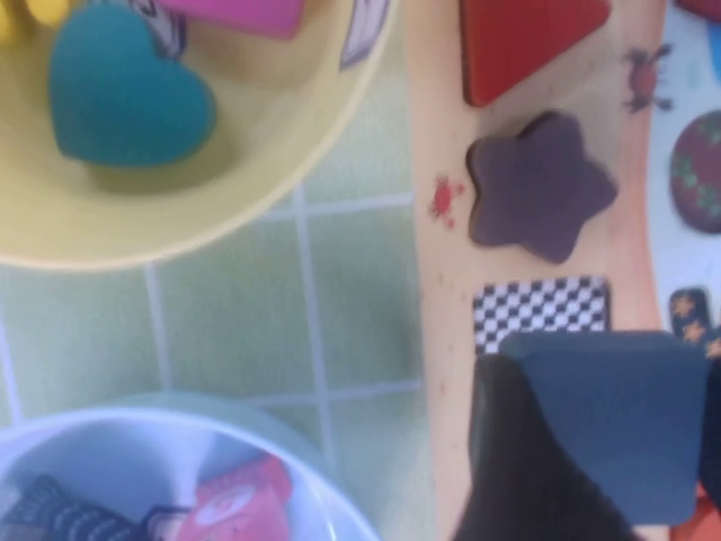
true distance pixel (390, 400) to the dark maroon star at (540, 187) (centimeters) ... 6.8
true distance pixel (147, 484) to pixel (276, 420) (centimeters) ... 3.7
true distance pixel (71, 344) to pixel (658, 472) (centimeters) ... 14.2
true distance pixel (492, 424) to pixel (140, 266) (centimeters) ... 11.8
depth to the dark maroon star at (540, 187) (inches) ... 6.6
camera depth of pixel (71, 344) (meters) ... 0.180
